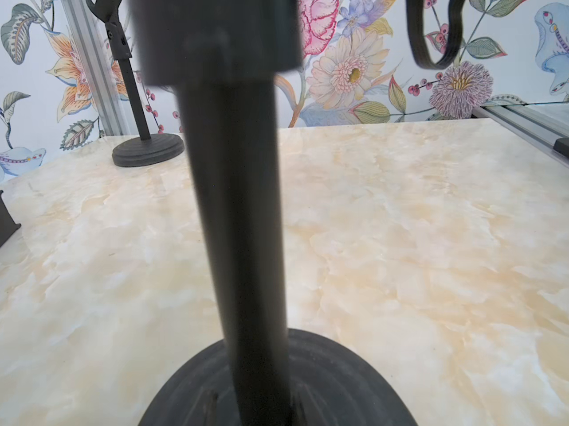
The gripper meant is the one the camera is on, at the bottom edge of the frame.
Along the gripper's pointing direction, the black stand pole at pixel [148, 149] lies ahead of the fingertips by 0.397 m.
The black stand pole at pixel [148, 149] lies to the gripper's left.
